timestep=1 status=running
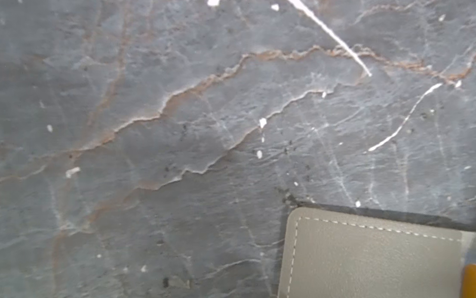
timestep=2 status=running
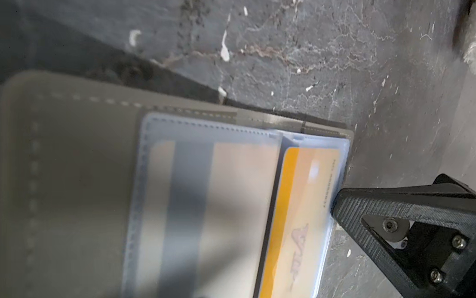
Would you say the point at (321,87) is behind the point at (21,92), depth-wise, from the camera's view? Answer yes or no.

Yes.

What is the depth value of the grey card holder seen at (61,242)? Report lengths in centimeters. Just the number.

7.3

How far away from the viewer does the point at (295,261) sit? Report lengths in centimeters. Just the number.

14.9

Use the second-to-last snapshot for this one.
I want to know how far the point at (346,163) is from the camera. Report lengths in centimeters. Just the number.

9.3

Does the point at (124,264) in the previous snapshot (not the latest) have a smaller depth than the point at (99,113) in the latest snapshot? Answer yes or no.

No.

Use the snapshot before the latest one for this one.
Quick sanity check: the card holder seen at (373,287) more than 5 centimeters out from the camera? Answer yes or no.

Yes.

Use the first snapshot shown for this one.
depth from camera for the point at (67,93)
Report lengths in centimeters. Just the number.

10.3

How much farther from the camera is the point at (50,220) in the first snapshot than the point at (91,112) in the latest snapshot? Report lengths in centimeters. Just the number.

2.8

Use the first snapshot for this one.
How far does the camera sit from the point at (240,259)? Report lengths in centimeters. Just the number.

9.5

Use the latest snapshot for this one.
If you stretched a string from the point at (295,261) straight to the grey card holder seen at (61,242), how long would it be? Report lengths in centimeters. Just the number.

11.1

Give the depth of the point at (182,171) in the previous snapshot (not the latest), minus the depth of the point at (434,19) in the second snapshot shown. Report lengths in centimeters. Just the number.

-17.6

